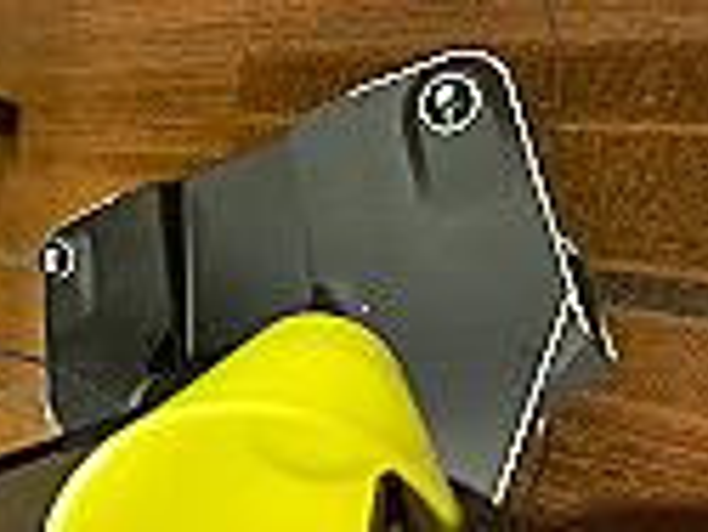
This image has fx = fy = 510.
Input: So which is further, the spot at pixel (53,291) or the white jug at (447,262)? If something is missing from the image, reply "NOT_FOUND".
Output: NOT_FOUND
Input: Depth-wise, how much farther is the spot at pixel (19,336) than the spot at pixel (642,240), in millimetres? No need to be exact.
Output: 457 mm
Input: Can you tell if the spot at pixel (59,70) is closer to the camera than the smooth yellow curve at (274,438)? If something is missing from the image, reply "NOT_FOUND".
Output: no
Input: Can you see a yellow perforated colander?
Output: no
